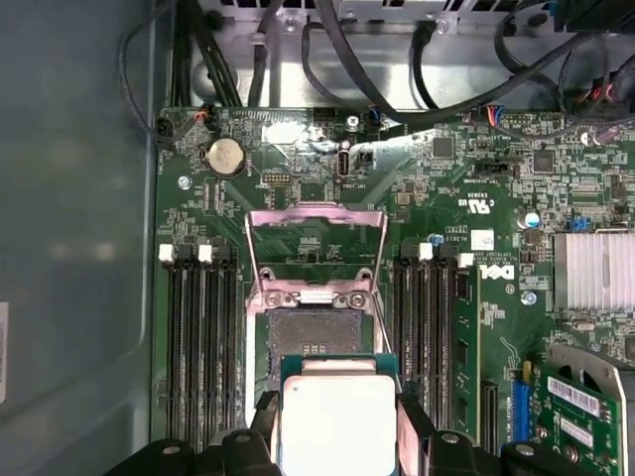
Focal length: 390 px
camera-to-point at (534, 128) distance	8.9 inches
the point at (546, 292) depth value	8.7 inches
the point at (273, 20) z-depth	9.4 inches
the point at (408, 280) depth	8.6 inches
